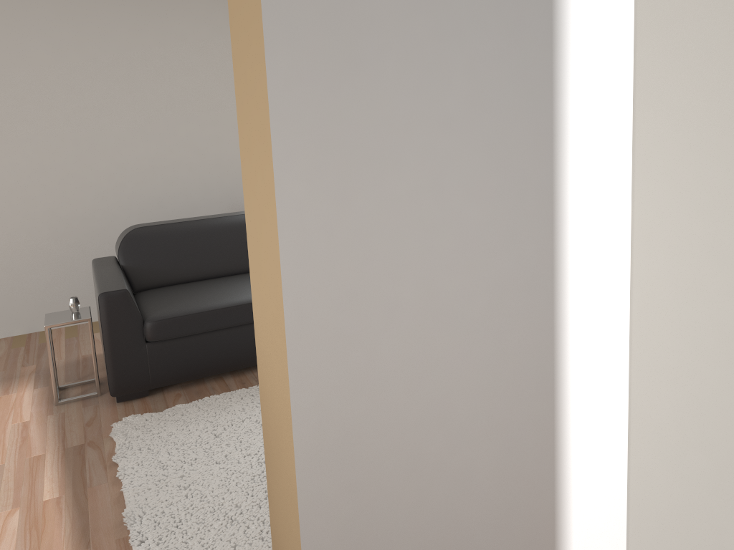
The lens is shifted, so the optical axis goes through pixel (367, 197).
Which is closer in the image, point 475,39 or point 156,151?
point 475,39

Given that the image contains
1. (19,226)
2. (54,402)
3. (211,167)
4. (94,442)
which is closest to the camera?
(94,442)

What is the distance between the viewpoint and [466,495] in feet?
4.98

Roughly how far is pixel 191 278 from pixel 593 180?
310 centimetres

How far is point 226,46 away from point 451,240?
13.5ft

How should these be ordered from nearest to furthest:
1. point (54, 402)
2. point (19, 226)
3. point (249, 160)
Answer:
point (249, 160), point (54, 402), point (19, 226)

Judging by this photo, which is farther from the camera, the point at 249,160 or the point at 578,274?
the point at 578,274

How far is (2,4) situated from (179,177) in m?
1.70

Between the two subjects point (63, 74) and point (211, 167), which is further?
point (211, 167)

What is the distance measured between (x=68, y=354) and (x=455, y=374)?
11.9ft

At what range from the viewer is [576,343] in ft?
5.30

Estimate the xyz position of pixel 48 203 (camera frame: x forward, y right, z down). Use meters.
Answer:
(4.65, -2.35, 0.05)

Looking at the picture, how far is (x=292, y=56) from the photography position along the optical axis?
1.20 metres

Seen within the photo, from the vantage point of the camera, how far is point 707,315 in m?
0.52

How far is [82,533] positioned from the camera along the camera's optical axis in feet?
7.99

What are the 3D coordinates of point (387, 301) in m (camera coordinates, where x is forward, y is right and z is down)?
(1.36, 0.04, 0.23)

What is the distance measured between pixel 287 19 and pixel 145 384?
2906 mm

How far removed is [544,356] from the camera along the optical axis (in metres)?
1.57

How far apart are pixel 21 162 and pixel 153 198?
943mm

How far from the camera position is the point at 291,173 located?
1230 mm

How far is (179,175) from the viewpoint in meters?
5.03

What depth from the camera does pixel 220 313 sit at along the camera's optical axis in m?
3.62

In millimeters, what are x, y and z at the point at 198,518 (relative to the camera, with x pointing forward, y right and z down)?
(2441, -650, 1244)
